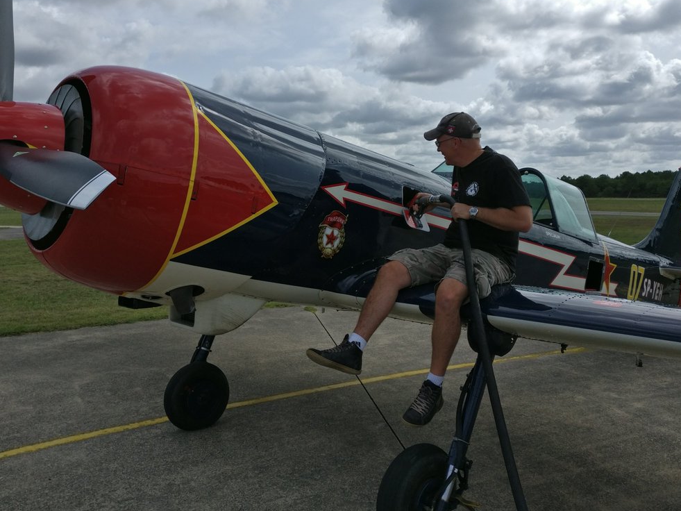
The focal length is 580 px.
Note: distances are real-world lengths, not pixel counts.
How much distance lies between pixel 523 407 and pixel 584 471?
116cm

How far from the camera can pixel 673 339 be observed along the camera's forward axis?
2754 millimetres

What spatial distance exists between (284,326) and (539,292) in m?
4.44

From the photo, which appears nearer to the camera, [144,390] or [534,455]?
[534,455]

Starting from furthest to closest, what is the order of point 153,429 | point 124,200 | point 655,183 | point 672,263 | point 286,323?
point 655,183 > point 286,323 > point 672,263 > point 153,429 > point 124,200

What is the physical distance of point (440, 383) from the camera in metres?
3.12

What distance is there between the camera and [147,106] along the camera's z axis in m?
3.01

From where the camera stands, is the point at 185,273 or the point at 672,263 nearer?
the point at 185,273

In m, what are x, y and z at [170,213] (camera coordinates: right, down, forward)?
(-0.89, -0.22, 3.05)

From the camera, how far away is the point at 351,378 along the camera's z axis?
18.0 feet

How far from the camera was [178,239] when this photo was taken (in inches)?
123

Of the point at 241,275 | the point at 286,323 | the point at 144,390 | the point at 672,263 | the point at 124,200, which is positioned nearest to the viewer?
the point at 124,200

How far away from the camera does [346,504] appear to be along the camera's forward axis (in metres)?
3.22

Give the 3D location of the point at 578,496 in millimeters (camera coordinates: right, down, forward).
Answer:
(1368, 1380, 3410)

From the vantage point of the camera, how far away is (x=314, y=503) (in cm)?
322

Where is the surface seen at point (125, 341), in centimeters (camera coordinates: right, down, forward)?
(-243, 97, 662)

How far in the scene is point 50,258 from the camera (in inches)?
125

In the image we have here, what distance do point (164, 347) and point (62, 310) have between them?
9.07ft

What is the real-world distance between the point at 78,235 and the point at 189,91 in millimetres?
987

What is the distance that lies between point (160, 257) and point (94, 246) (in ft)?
1.09

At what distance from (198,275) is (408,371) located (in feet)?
9.93

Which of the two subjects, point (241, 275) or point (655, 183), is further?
point (655, 183)

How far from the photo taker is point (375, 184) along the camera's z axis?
12.9 ft
